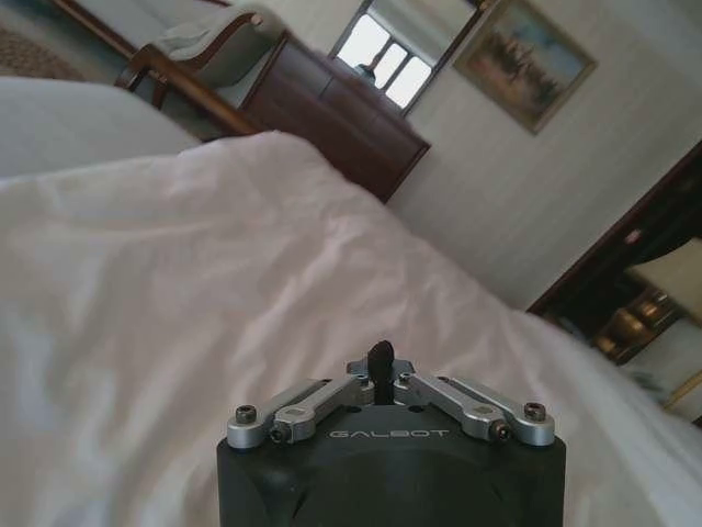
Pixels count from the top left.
Prompt: is the point at (471, 326) closer than 63 centimetres to the camera
Response: No

Prompt: Which one's nearer, the point at (280, 158) or the point at (240, 131)?
Response: The point at (280, 158)

Prompt: I need to know: is the point at (354, 247) nearer the camera than the point at (80, 337) is?
Response: No

Prompt: The point at (513, 382) vs the point at (392, 312): is the first one nearer the camera?
Response: No

